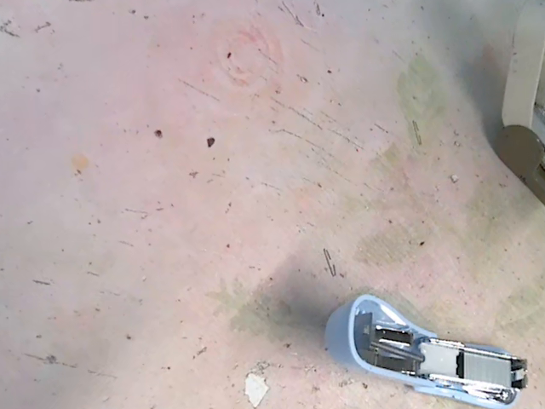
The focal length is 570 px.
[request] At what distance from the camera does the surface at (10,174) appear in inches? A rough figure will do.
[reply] Approximately 9 inches.
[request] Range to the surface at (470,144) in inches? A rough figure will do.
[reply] Approximately 12 inches.
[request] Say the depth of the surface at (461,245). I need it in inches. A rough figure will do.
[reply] Approximately 11 inches.
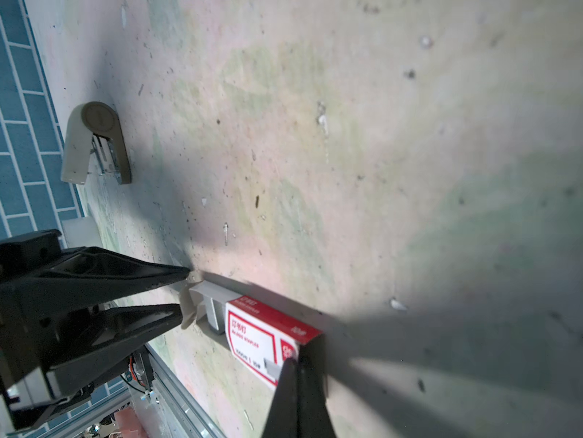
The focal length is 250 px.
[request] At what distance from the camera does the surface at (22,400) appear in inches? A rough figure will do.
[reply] Approximately 5 inches.
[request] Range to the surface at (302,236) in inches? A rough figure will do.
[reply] Approximately 4 inches.
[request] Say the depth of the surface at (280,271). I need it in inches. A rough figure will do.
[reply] Approximately 4 inches.
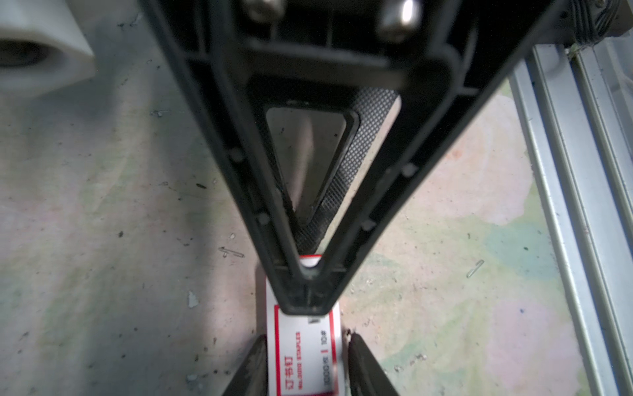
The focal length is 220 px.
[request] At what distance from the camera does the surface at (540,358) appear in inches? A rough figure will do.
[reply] Approximately 4 inches.
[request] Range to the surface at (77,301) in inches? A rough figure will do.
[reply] Approximately 4 inches.
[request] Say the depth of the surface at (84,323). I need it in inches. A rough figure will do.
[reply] Approximately 4 inches.
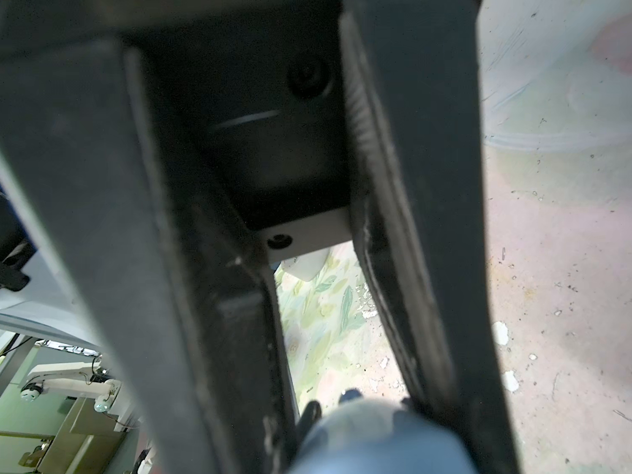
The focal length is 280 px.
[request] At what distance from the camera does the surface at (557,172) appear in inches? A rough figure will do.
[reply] Approximately 9 inches.
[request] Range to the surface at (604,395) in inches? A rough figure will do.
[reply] Approximately 6 inches.
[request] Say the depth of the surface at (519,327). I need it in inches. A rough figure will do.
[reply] Approximately 8 inches.
